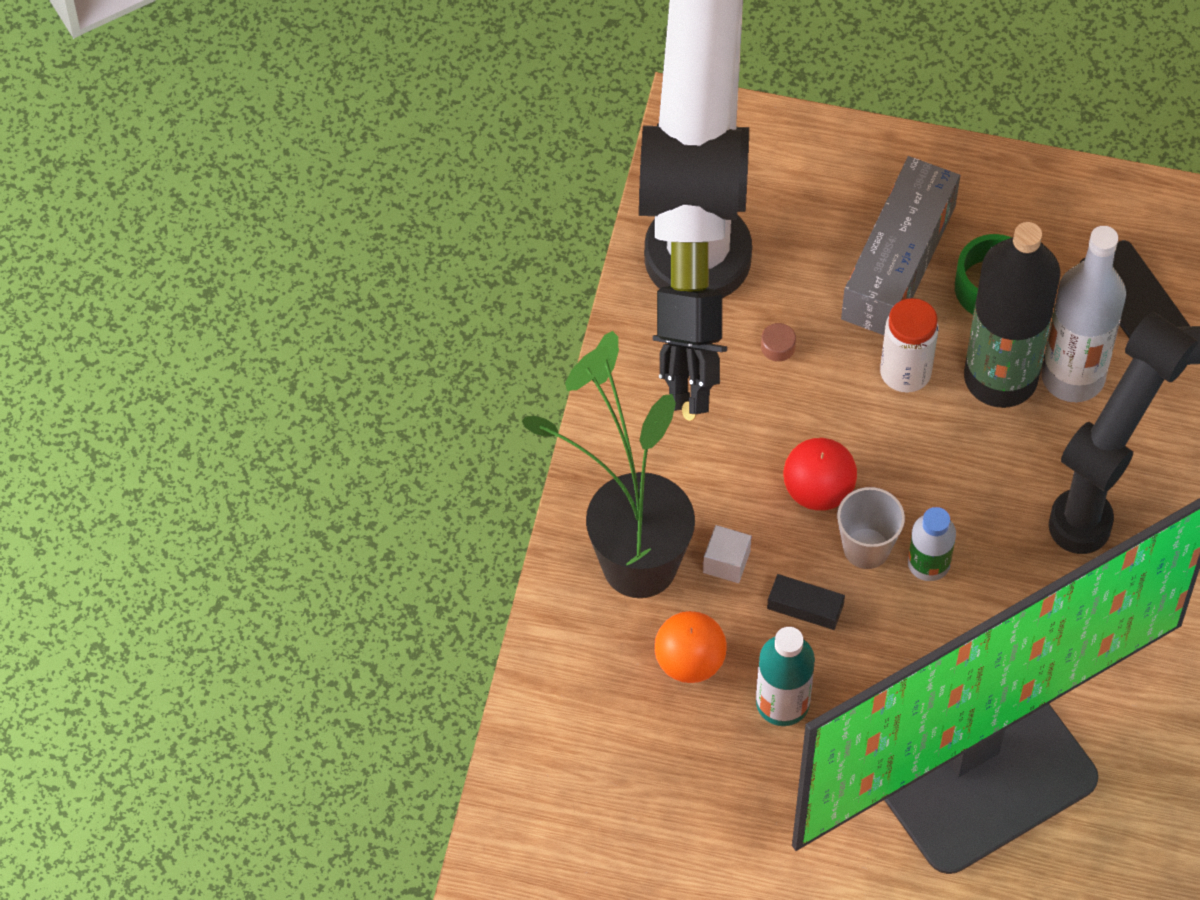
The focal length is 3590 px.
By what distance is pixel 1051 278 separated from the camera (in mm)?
3989

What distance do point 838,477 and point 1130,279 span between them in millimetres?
473

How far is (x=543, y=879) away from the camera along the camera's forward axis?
153.92 inches

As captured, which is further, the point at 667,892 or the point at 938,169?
the point at 938,169

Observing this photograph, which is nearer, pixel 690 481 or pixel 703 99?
pixel 703 99

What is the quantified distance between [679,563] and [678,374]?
240mm

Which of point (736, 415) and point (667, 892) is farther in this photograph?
point (736, 415)

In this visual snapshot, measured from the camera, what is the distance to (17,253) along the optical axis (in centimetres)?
510.3

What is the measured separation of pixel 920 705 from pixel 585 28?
188.2cm

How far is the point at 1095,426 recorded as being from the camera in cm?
394.7

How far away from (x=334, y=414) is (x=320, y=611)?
0.999ft

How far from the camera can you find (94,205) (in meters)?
5.142

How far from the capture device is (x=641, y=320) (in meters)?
4.251

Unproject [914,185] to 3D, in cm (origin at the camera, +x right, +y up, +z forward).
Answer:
(37.3, 31.4, 425.7)

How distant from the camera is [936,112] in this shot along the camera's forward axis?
17.111ft

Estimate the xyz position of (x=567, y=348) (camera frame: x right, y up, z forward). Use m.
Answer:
(-0.046, 0.142, 5.025)

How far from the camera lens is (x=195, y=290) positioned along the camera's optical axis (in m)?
5.073

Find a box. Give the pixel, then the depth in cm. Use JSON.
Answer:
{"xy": [805, 602], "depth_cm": 404.1}
